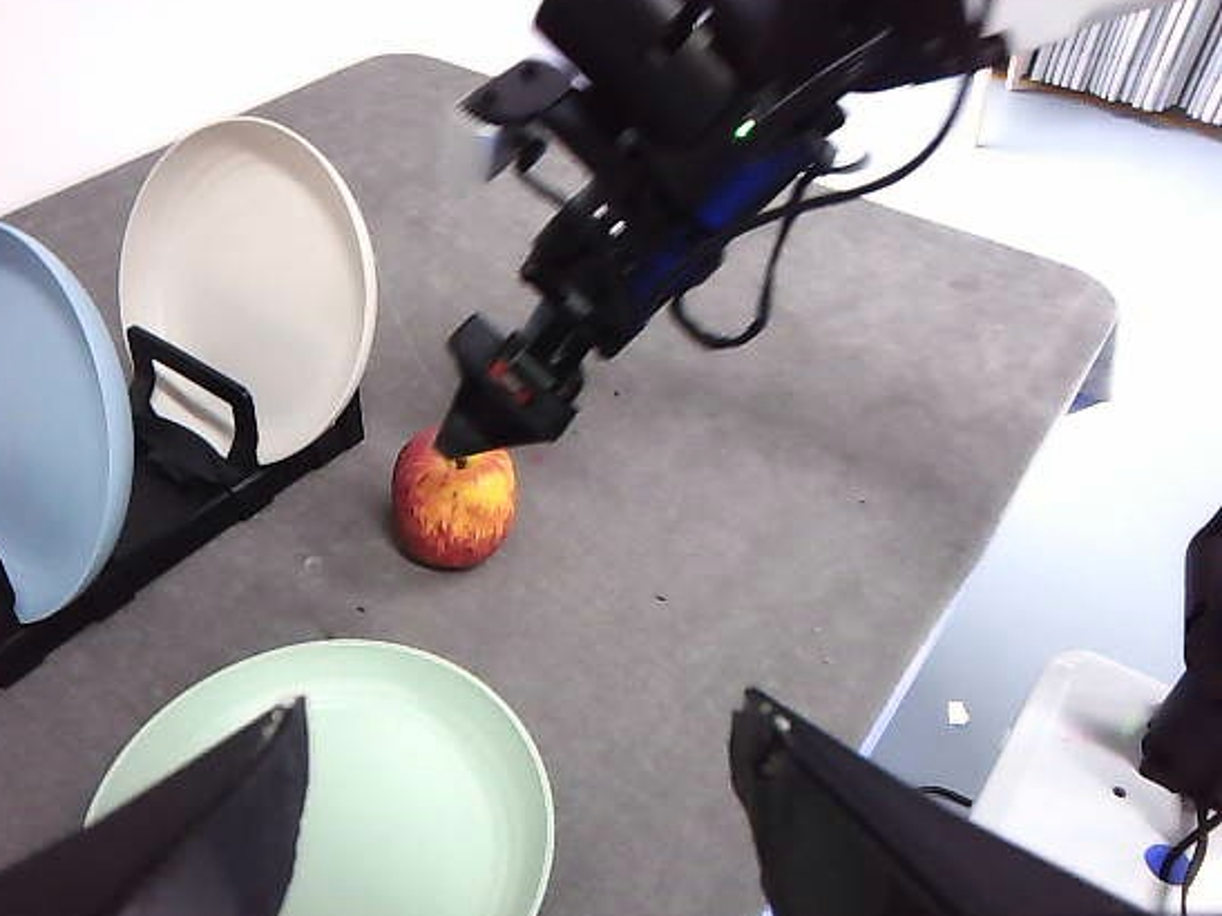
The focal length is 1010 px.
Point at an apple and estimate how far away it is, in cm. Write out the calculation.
Position in the image: (454, 499)
Edge pixels: (392, 487), (514, 522)
Size in pixels = √((514 - 392)² + (522 - 487)²) = 127 px
Real size ≈ 6.9 cm
Depth = focal length · real size / size in pixels = 1010 · 6.9 / 127 = 54.9 cm
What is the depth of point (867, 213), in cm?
86.7
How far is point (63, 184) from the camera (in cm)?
89.8
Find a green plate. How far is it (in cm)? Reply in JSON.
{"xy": [349, 859], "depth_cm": 44.2}
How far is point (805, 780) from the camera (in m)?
0.11
